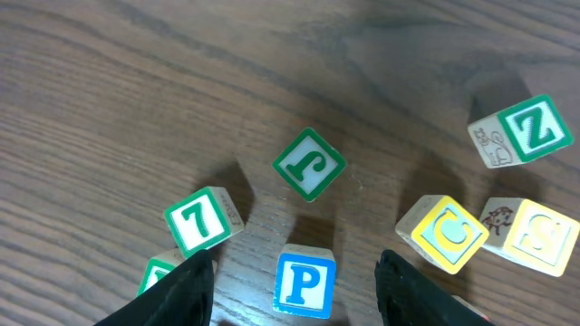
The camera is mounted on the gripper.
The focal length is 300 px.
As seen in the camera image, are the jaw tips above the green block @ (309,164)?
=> No.
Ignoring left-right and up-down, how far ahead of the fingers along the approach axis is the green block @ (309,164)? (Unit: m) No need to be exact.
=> Still 0.07 metres.
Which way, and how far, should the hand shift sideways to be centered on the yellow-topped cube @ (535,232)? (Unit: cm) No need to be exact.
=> For the yellow-topped cube @ (535,232): 12 centimetres to the right.
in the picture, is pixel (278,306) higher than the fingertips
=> No.
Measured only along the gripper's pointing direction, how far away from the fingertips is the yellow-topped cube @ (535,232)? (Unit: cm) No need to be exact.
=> It's 5 centimetres.
